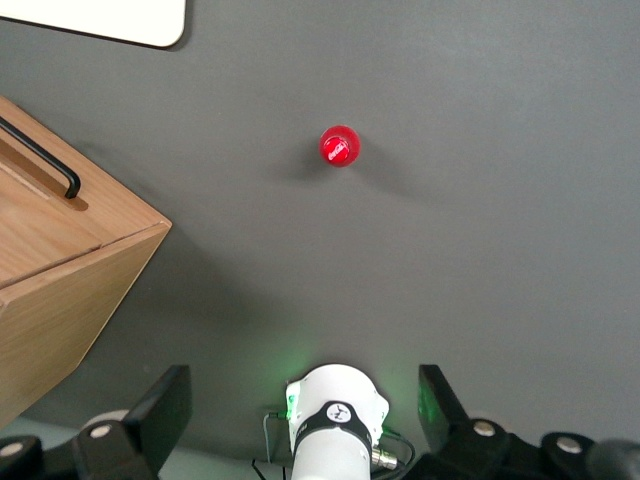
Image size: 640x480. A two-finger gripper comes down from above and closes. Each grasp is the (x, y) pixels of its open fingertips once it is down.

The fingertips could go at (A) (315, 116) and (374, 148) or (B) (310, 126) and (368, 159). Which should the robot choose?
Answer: B

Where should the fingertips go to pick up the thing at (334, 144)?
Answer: [[318, 136], [356, 153]]

